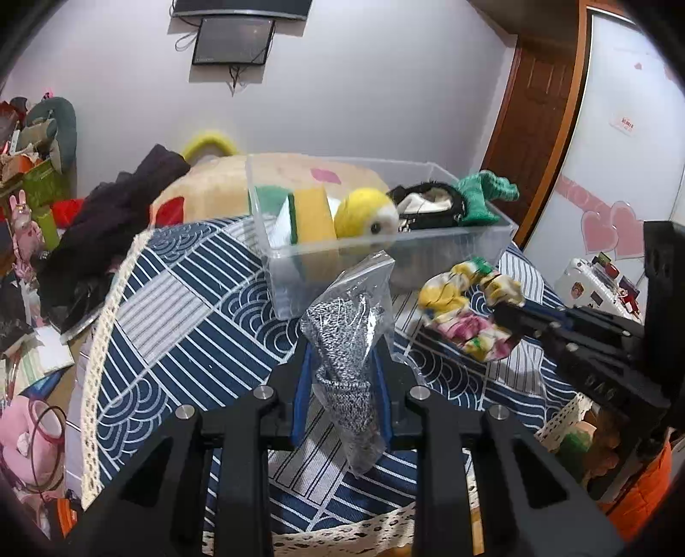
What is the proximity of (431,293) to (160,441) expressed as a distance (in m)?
0.18

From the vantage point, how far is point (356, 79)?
1272 mm

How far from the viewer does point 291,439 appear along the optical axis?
2.53 inches

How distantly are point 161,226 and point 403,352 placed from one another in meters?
0.54

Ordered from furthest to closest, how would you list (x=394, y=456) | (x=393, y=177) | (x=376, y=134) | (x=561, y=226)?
(x=376, y=134) → (x=561, y=226) → (x=393, y=177) → (x=394, y=456)

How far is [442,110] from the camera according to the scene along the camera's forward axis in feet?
5.25

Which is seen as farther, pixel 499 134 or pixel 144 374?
pixel 499 134

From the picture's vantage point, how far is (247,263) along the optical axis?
237 millimetres

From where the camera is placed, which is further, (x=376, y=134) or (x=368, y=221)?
(x=376, y=134)

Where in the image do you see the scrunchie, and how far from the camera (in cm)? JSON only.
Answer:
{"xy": [467, 313], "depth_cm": 16.6}

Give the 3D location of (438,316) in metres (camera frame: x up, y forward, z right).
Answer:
(-0.028, 0.173, 0.066)

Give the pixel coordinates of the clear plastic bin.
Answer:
(497, 240)

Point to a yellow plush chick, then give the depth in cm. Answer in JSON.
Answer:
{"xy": [366, 217], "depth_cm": 17.1}

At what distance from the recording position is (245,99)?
113.5cm

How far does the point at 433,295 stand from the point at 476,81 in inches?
90.58

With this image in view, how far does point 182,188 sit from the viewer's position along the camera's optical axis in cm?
50.0

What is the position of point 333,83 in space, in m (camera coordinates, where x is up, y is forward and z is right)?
(1.140, 1.253, -0.055)

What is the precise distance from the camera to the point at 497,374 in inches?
7.44

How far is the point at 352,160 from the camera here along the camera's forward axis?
29.4cm

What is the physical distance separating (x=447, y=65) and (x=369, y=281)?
6.905 ft

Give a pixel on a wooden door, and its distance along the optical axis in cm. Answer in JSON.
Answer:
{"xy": [540, 129], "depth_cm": 135.1}

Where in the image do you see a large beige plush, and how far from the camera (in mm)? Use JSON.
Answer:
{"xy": [214, 184], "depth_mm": 506}
